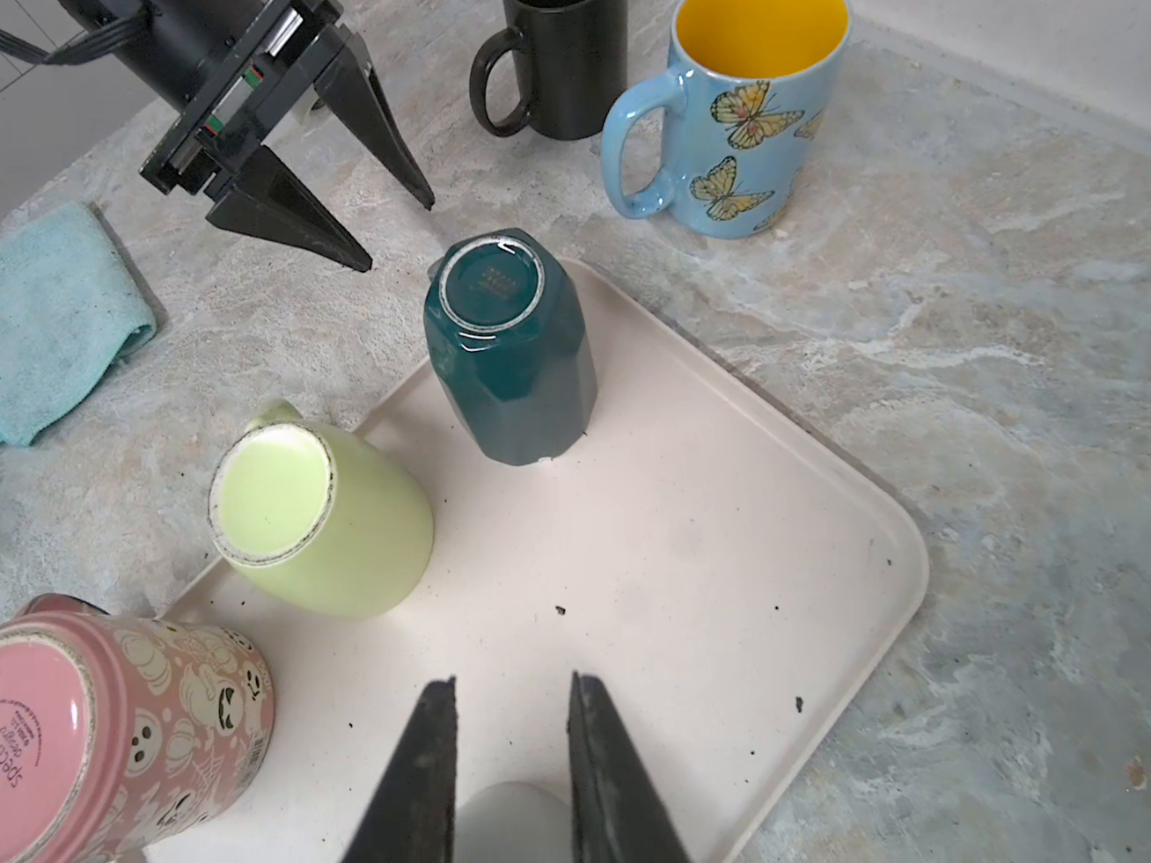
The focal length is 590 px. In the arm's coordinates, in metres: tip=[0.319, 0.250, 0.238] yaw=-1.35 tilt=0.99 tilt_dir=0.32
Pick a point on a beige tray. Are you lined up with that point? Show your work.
Beige tray: pixel (696, 564)
Spot straight below the gripper: (579, 726)
Error right in the image ~ 0.064 m
Error up in the image ~ 0.067 m
Image right, in the arm's axes = (cos(yaw), sin(yaw)) = (cos(-1.35), sin(-1.35)) = (0.219, -0.976)
Image up, in the arm's axes = (-sin(yaw), cos(yaw)) = (0.976, 0.219)
Move = error right * image right + error up * image up = 0.064 * (0.219, -0.976) + 0.067 * (0.976, 0.219) = (0.079, -0.048) m
Goal = tip + move = (0.319, 0.250) + (0.079, -0.048) = (0.398, 0.202) m
Distance to move = sqrt(0.079**2 + (-0.048)**2) = 0.092 m
Lined up (within 0.02 m)? 0.092 >= 0.02, so no
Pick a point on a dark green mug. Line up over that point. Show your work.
Dark green mug: pixel (502, 310)
Spot straight below the gripper: (579, 726)
Error right in the image ~ -0.017 m
Error up in the image ~ 0.143 m
Image right, in the arm's axes = (cos(yaw), sin(yaw)) = (cos(-1.35), sin(-1.35)) = (0.219, -0.976)
Image up, in the arm's axes = (-sin(yaw), cos(yaw)) = (0.976, 0.219)
Move = error right * image right + error up * image up = -0.017 * (0.219, -0.976) + 0.143 * (0.976, 0.219) = (0.136, 0.048) m
Goal = tip + move = (0.319, 0.250) + (0.136, 0.048) = (0.455, 0.298) m
Distance to move = sqrt(0.136**2 + 0.048**2) = 0.144 m
Already lined up (within 0.02 m)? 0.144 >= 0.02, so no
